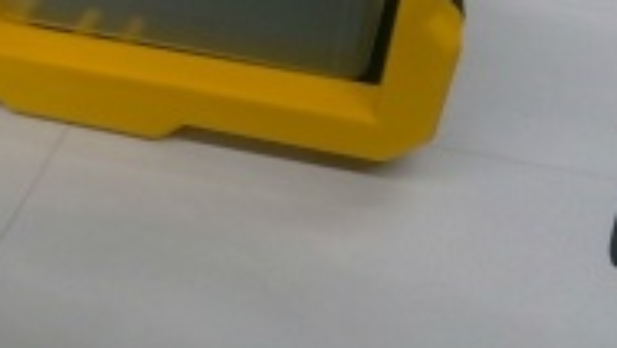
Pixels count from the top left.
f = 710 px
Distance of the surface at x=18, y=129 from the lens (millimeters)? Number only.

209

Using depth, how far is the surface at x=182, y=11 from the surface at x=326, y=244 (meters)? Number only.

0.075

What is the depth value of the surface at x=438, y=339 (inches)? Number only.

7.1

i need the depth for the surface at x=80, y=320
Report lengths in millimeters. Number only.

168

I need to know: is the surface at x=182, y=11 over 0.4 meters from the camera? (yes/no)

No.

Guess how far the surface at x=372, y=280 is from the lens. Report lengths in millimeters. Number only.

189

